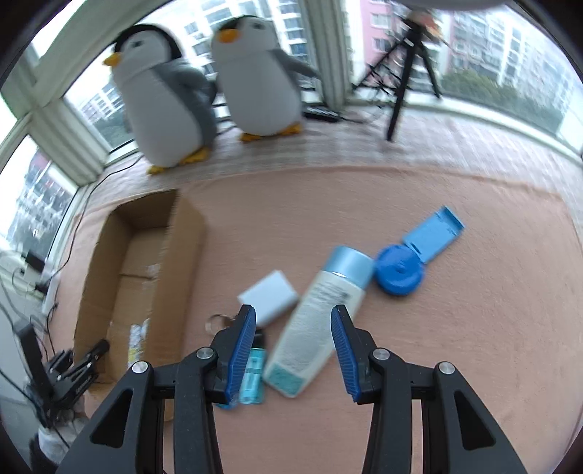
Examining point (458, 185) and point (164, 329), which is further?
point (458, 185)

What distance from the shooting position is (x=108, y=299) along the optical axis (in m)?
0.253

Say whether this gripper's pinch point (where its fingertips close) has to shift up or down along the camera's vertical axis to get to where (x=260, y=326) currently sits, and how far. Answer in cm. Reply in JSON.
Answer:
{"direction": "down", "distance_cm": 3.2}

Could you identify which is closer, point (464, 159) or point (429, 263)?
point (429, 263)

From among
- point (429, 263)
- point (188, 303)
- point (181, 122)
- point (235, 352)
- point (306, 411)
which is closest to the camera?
point (235, 352)

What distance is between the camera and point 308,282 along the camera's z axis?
0.227 m

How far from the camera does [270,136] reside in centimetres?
34.4

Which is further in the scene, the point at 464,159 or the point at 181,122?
the point at 181,122

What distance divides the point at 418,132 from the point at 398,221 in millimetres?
194

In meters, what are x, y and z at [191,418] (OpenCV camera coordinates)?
(-0.027, 0.045, 0.044)

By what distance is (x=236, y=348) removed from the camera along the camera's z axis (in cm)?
7.9

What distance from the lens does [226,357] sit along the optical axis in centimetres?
7.3

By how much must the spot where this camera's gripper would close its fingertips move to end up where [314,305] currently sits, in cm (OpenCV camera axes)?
(1.7, 0.7, 6.0)

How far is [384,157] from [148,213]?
344 millimetres

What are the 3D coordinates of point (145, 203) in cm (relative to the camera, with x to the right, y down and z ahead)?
(-19.9, -6.8, 25.4)

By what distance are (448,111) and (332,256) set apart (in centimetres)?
40.2

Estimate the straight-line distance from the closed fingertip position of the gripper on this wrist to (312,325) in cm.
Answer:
6.0

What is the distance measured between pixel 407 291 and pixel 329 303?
7.8 cm

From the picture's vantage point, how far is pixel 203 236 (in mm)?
268

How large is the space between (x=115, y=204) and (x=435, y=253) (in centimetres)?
58.1

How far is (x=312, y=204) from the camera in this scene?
0.265m

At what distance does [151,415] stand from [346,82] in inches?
18.02

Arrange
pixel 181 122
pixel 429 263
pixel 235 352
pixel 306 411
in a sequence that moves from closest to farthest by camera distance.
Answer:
1. pixel 235 352
2. pixel 306 411
3. pixel 429 263
4. pixel 181 122

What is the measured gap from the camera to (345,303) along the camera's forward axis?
0.183 m

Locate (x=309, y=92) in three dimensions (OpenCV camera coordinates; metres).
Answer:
(0.032, -0.311, 0.354)

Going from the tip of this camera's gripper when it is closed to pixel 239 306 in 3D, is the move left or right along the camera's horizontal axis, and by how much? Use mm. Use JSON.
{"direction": "left", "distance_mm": 58}

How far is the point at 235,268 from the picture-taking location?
0.250 meters
